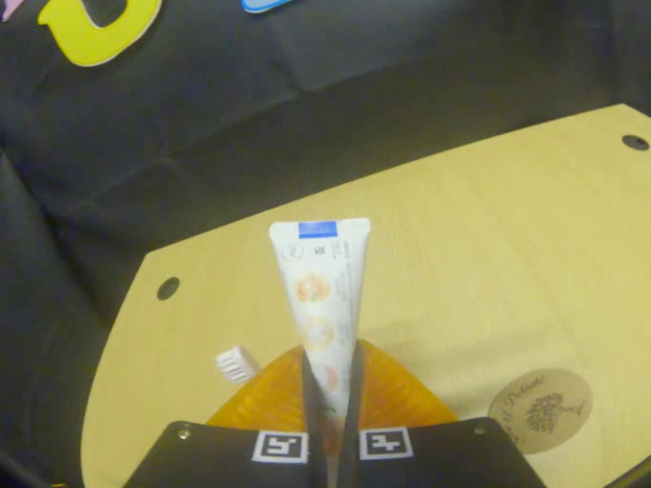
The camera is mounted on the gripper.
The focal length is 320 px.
### Tell me how far into the scene the toothpaste at (321, 303) sits, measured from the camera. I need it in m. Tell me briefly.
0.121 m.

### quick q: the surface at (549, 119) farther from cam than the coaster at (540, 410)? Reply YES or NO.
YES

### Check whether the surface at (232, 230) lies at a greater depth than the surface at (174, 31). Reply YES or NO.
YES

